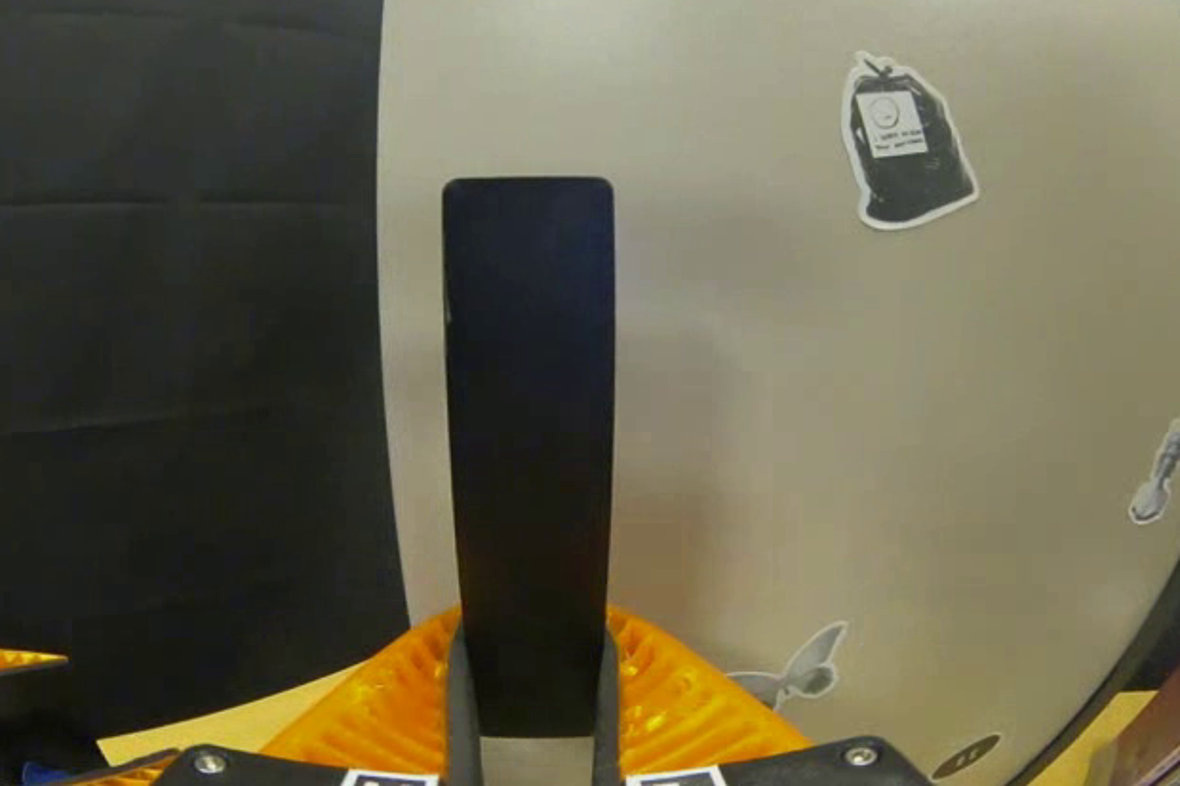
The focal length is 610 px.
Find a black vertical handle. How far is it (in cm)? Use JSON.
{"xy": [524, 223], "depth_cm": 11.2}
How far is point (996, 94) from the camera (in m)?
0.108
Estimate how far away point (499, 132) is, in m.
0.158
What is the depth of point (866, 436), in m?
0.131
